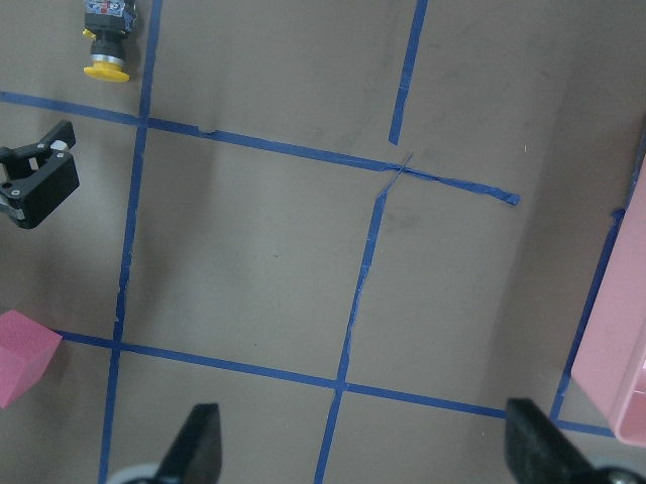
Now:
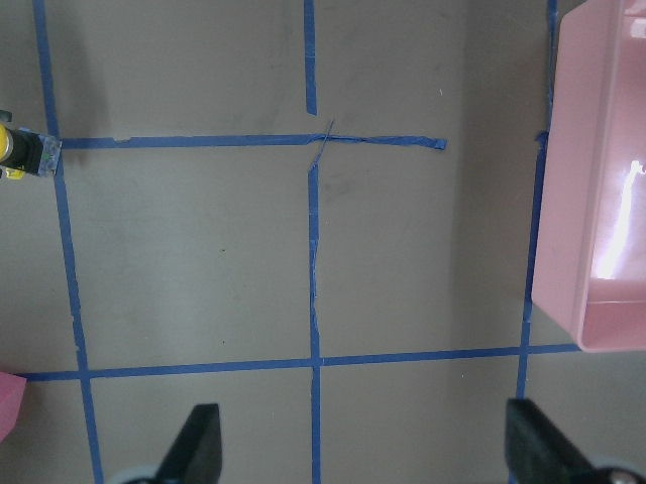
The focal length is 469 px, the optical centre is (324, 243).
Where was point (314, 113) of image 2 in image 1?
[395, 143]
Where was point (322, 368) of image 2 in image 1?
[345, 393]
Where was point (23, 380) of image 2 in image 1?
[59, 337]
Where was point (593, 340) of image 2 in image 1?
[632, 431]
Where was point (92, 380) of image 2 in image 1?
[122, 352]
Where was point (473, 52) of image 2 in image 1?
[566, 116]
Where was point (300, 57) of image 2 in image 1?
[394, 87]
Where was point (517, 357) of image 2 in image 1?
hidden
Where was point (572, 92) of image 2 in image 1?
out of view
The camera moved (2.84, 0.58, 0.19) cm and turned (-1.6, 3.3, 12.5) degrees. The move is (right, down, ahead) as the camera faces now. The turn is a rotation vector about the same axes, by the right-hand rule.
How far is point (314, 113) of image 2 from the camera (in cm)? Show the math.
In image 1: (395, 143)
Lens distortion: small
Corrected for the turn = (395, 143) rotated by (1.6, -3.3, -12.5) degrees = (343, 120)
Shift in x = 343 - 314 = 29 px
Pixels from centre = 343 - 324 = 19 px
Depth = (focal length * move right - pixels from centre * move ahead) / shift = (469 * 2.84 - 19 * 0.19) / 29 = (1331.96 - 3.61) / 29 = 1328.35 / 29 = 45.8 cm
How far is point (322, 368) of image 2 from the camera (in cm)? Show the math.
In image 1: (345, 393)
Lens distortion: small
Corrected for the turn = (345, 393) rotated by (1.6, -3.3, -12.5) degrees = (348, 373)
Shift in x = 348 - 322 = 26 px
Pixels from centre = 348 - 324 = 24 px
Depth = (focal length * move right - pixels from centre * move ahead) / shift = (469 * 2.84 - 24 * 0.19) / 26 = (1331.96 - 4.56) / 26 = 1327.4 / 26 = 51.1 cm
